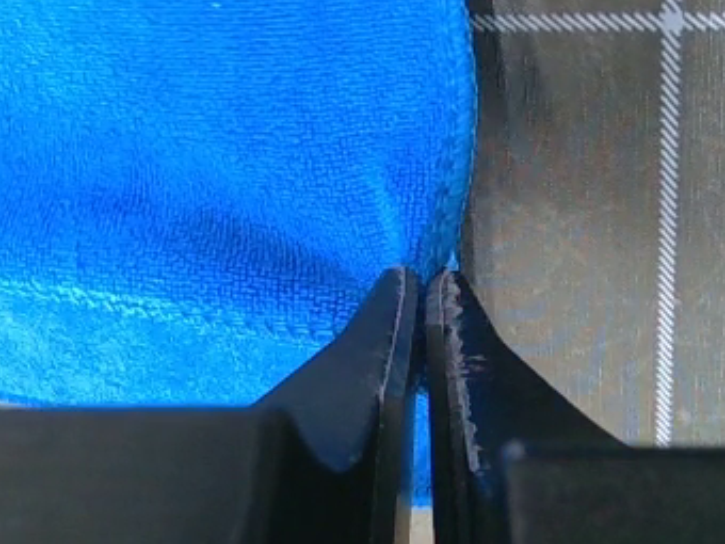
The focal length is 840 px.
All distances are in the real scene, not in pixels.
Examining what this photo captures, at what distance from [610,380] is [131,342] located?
0.12 m

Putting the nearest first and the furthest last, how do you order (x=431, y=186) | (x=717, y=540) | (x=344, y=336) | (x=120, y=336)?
(x=717, y=540), (x=344, y=336), (x=431, y=186), (x=120, y=336)

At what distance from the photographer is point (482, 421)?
8.0cm

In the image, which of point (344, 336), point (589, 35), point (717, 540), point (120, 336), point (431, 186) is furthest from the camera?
point (120, 336)

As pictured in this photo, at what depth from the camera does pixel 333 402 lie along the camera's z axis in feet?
0.28

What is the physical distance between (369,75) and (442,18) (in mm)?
19

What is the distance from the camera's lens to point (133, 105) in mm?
188

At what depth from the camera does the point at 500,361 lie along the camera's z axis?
0.324 ft

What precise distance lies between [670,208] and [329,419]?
0.10m

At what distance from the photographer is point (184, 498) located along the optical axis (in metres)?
0.03

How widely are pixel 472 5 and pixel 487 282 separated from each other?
0.196ft

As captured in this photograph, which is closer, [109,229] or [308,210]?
[308,210]

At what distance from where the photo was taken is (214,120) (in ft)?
0.59

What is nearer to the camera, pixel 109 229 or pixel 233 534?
pixel 233 534

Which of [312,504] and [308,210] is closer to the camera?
[312,504]

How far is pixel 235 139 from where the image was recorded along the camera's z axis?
7.06 inches

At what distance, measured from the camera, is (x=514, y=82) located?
0.15 meters

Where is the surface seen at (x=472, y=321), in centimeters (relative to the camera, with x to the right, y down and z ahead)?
(1.5, 0.6, 11.3)

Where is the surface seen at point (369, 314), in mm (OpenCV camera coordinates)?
(1, 6, 117)

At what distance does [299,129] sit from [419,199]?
29 millimetres

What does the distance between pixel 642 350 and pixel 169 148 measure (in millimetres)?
111

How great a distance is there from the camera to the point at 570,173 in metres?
0.16

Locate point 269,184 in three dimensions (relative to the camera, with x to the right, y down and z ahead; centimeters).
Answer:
(-1.9, -1.9, 18.0)
